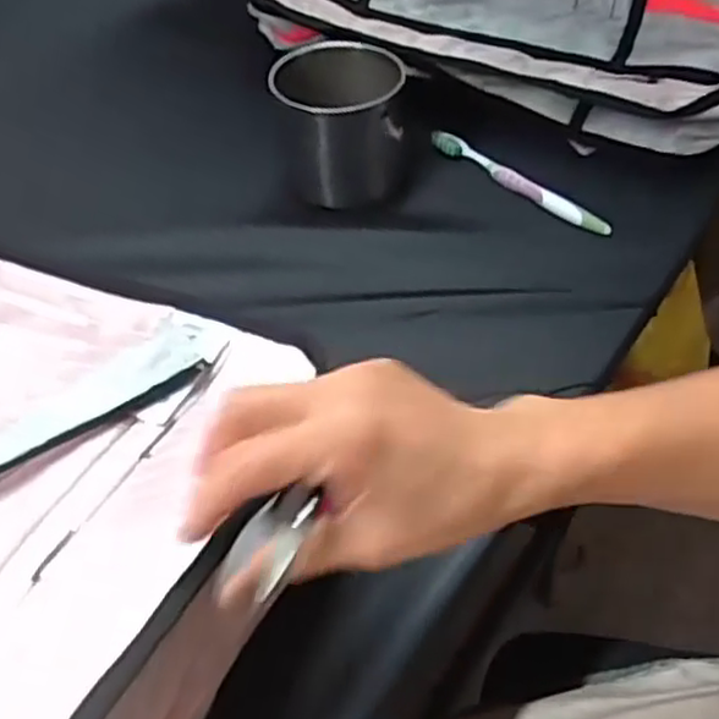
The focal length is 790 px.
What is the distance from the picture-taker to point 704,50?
0.597 meters

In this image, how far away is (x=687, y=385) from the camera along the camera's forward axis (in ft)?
1.129

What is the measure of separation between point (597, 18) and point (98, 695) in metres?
0.601

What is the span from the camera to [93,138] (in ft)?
2.861

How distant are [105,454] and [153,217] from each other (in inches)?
20.11

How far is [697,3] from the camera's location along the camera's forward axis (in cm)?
59.4

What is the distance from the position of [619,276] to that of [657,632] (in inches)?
31.74

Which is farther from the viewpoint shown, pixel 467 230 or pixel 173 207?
pixel 173 207

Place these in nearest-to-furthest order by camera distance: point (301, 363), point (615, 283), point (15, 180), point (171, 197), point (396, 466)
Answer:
point (396, 466), point (301, 363), point (615, 283), point (171, 197), point (15, 180)

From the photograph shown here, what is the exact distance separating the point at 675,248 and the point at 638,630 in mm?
794

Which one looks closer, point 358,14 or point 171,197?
point 358,14

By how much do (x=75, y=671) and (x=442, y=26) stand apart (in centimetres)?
59.1

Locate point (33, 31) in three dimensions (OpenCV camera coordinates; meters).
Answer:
(-0.415, -0.426, 1.121)

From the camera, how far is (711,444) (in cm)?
32.4

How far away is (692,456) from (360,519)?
0.146 meters

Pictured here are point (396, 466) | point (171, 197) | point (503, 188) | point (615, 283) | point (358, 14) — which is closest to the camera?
point (396, 466)

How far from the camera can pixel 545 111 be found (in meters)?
0.671

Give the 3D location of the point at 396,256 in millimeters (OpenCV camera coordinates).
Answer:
(31, -78, 608)

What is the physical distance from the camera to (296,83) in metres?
0.636

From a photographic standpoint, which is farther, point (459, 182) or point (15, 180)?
point (15, 180)

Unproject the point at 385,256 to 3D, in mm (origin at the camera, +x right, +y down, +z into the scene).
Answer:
(22, -78, 607)

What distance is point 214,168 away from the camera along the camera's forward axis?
810 mm

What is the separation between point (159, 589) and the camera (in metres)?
0.322
